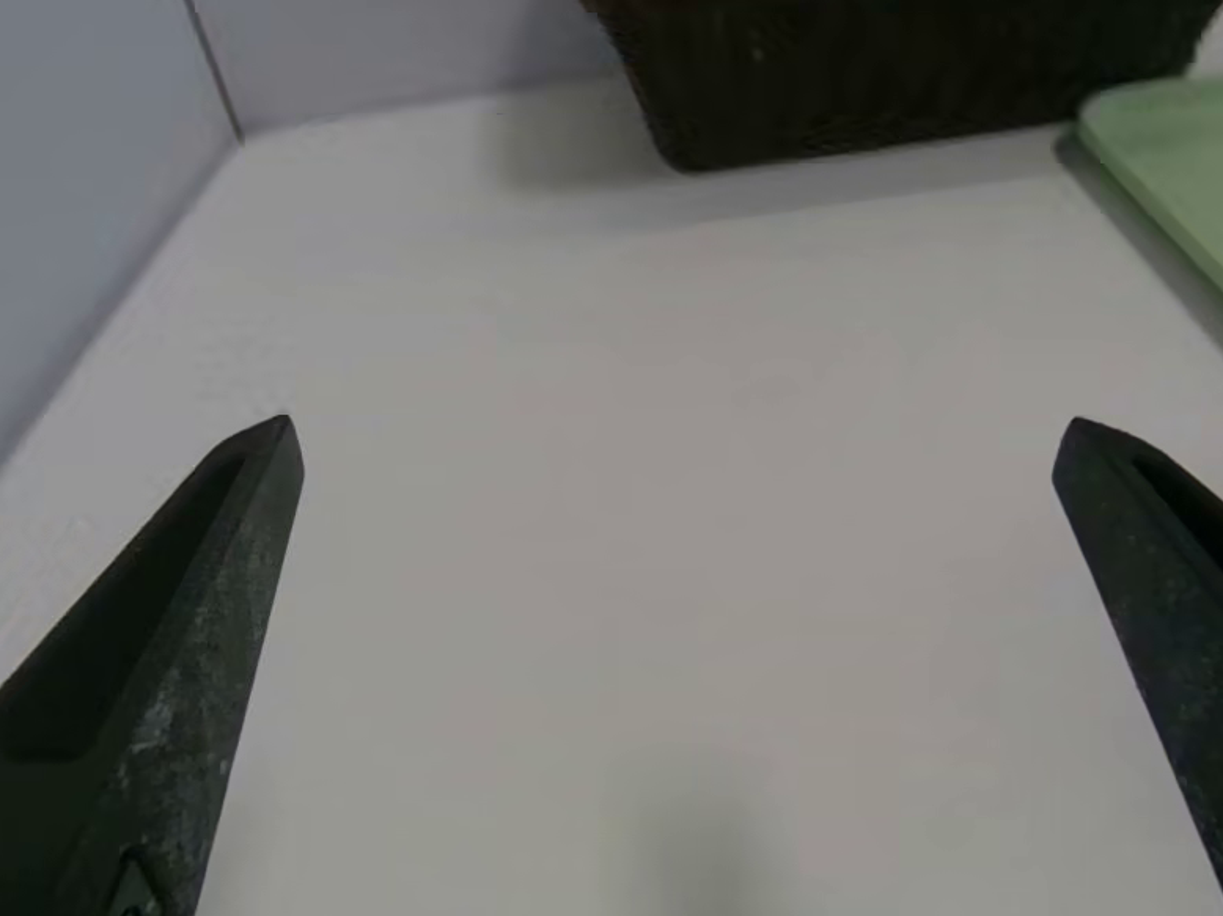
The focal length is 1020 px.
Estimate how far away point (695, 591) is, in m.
0.276
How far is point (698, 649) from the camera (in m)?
0.260
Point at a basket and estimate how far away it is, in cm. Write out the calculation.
Position in the image: (824, 47)
Edge pixels: (613, 41), (1197, 41)
Span in pixels = 1197 − 613 = 584 px
Real span ≈ 24.4 cm
Depth = focal length × real span / span in pixels = 1020 × 24.4 / 584 = 42.6 cm
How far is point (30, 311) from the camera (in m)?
0.417
